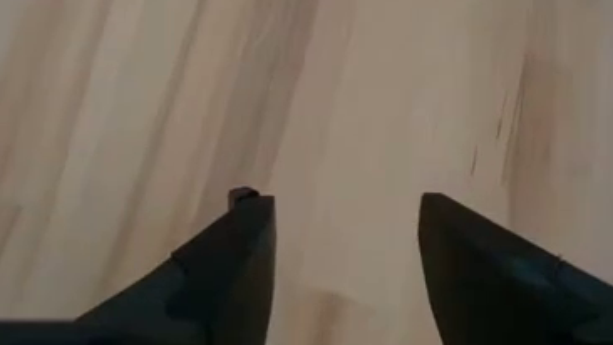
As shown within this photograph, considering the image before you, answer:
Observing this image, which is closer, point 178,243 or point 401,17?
point 178,243

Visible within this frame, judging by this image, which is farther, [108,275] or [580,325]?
[108,275]

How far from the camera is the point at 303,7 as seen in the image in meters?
0.250

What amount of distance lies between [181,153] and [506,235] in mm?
165

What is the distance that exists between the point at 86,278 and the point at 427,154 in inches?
6.16

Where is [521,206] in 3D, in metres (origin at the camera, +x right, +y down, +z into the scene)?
(0.104, 0.016, 0.264)

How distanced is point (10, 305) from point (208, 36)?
0.133 metres

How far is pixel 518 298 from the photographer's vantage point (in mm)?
70

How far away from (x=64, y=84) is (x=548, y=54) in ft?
0.772

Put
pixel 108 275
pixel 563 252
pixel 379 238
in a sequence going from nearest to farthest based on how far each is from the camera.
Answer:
1. pixel 108 275
2. pixel 379 238
3. pixel 563 252

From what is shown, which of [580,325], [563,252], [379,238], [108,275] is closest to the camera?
[580,325]

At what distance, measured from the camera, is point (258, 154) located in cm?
23.6

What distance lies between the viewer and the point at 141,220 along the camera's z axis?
221 millimetres

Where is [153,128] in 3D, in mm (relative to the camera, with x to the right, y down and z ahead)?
(-64, -19, 227)

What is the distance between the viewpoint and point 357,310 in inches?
9.39

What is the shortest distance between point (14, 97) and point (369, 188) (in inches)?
6.03

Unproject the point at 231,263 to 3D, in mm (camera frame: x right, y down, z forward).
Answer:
(-10, 12, 74)

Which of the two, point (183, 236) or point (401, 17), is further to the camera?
point (401, 17)

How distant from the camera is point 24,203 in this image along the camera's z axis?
0.694ft

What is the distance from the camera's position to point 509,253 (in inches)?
3.15

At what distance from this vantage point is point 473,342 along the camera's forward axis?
0.085 metres

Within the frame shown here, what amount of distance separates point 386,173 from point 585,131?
0.374ft

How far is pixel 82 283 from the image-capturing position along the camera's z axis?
0.213 m
